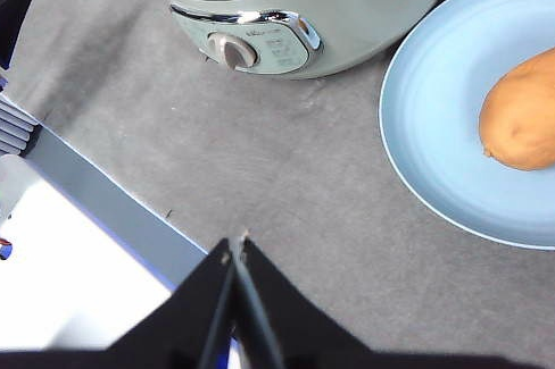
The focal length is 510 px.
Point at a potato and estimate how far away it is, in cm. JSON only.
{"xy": [536, 111], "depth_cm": 30.2}
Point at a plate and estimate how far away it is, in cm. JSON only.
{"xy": [515, 15], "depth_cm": 37.5}
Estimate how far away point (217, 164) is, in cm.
45.9
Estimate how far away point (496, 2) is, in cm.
37.9
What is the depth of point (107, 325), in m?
0.467
